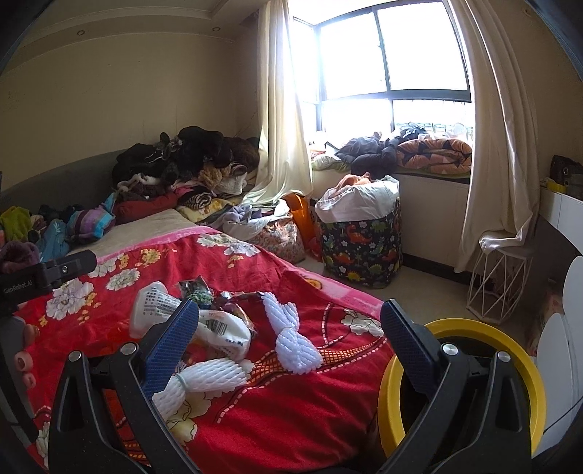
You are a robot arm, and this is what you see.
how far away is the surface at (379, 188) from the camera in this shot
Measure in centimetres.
~114.1 centimetres

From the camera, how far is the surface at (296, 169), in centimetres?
~179.8 centimetres

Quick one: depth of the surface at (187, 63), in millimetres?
~1843 millimetres

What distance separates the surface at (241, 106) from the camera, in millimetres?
~2372 millimetres

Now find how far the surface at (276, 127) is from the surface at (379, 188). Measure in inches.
~40.1 inches

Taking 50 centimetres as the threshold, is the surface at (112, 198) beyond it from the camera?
yep

